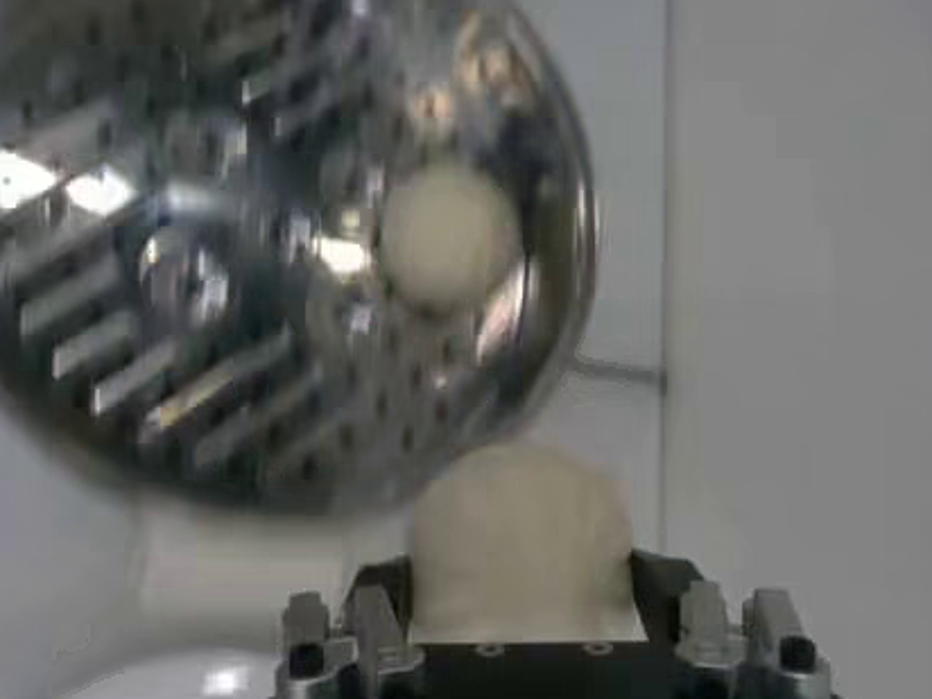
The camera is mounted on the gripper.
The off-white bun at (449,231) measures 74 mm across.
